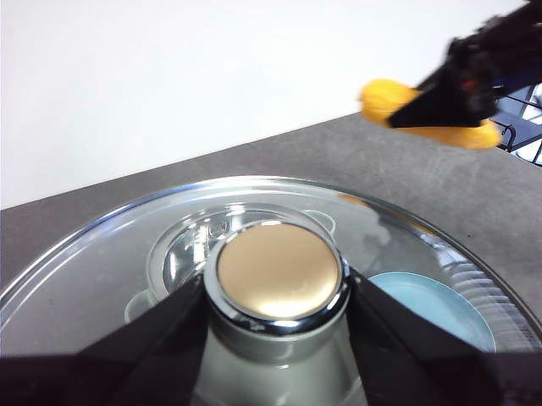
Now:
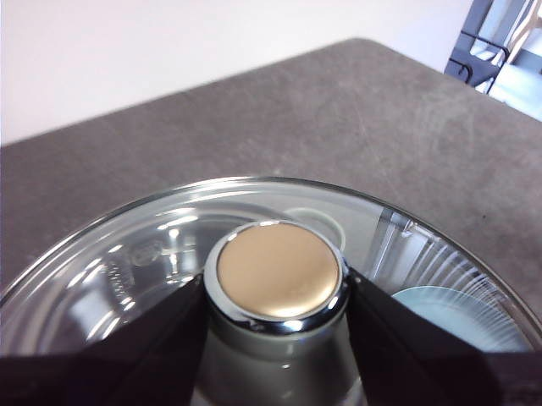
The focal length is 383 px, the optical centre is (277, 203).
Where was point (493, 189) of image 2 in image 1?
[482, 217]
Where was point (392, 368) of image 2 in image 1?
on the gripper
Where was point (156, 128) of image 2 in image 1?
[227, 166]
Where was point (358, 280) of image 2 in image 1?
on the gripper
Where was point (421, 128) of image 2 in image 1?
[430, 171]
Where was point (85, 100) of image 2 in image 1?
[183, 147]
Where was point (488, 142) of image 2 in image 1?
[487, 183]
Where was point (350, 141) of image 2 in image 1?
[369, 179]
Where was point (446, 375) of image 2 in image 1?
on the gripper
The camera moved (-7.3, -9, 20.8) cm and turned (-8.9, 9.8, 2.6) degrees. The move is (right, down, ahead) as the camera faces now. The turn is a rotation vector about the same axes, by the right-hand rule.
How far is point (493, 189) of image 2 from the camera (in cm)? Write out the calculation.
Same point in image 1: (482, 217)
Lens distortion: small
Corrected for the turn = (482, 217) rotated by (8.9, -9.8, -2.6) degrees = (404, 151)
Parallax in x = 404 - 493 = -89 px
Pixels from centre = 404 - 277 = 127 px
Depth = (focal length × move right - pixels from centre × move ahead) / parallax = (383 × (-7.3) - 127 × 20.8) / (-89) = (-2795.9 - 2641.6) / (-89) = -5437.5 / (-89) = 61.1 cm
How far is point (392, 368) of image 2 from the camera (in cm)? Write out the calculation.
Same point in image 1: it moves with the camera, so can't triangulate
Depth ≈ 8.8 cm
